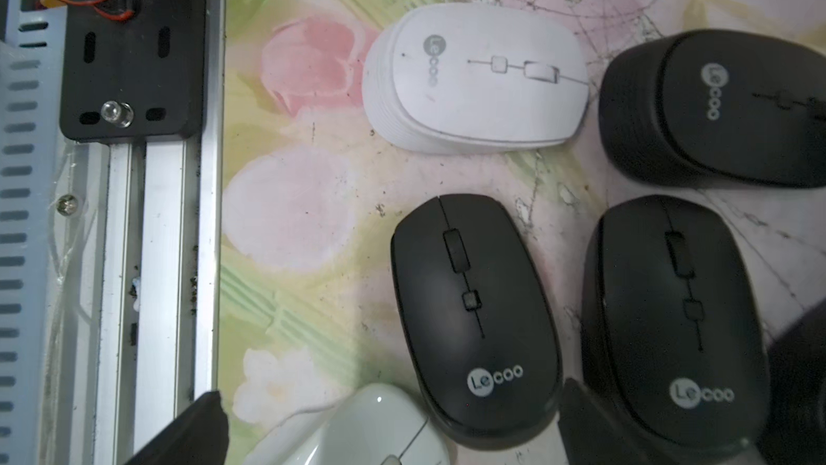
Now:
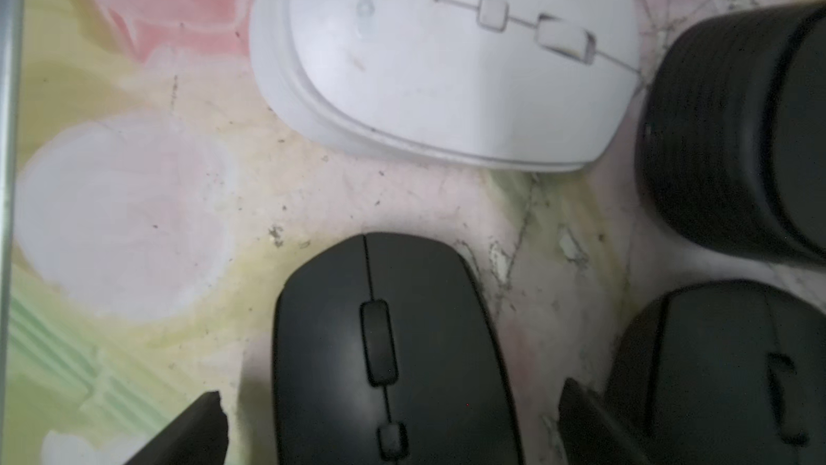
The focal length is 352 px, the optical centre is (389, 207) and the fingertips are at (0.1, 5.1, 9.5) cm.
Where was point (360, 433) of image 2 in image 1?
[452, 299]
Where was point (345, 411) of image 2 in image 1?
[441, 290]
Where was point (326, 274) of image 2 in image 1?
[419, 219]
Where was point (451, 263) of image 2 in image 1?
[493, 206]
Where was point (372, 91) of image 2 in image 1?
[439, 112]
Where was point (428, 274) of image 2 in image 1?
[480, 212]
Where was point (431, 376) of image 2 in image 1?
[489, 265]
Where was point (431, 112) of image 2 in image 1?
[472, 119]
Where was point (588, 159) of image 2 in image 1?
[568, 136]
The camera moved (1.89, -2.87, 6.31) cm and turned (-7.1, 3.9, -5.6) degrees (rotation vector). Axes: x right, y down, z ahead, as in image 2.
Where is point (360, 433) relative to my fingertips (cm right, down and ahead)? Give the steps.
Match in image 1: (452, 299)
Lens distortion: small
Corrected for the turn = (452, 299) rotated by (7.1, -3.9, 5.6) degrees = (419, 257)
Disparity in y = 257 - 433 = -176 px
Pixels from centre = 257 - 207 = 50 px
Depth = (focal length * move down - pixels from centre * move ahead) / disparity = (352 * (-2.87) - 50 * 6.31) / (-176) = (-1010.24 - 315.5) / (-176) = -1325.74 / (-176) = 7.5 cm
Right of the camera ≈ -0.6 cm
Down from the camera ≈ 4.5 cm
Offset = (right, down, depth) - fingertips = (-0.6, 4.5, 7.5) - (0.1, 5.1, 9.5) = (-0.7, -0.6, -2.0) cm
Between the fingers? maybe
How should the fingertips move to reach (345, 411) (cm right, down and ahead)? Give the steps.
Match in image 1: (441, 290)
Lens distortion: small
Corrected for the turn = (441, 290) rotated by (7.1, -3.9, 5.6) degrees = (410, 248)
Disparity in y = 248 - 411 = -163 px
Pixels from centre = 248 - 207 = 41 px
Depth = (focal length * move down - pixels from centre * move ahead) / disparity = (352 * (-2.87) - 41 * 6.31) / (-163) = (-1010.24 - 258.71) / (-163) = -1268.95 / (-163) = 7.8 cm
Right of the camera ≈ -1.0 cm
Down from the camera ≈ 4.2 cm
Offset = (right, down, depth) - fingertips = (-1.0, 4.2, 7.8) - (0.1, 5.1, 9.5) = (-1.1, -0.9, -1.7) cm
Between the fingers? maybe
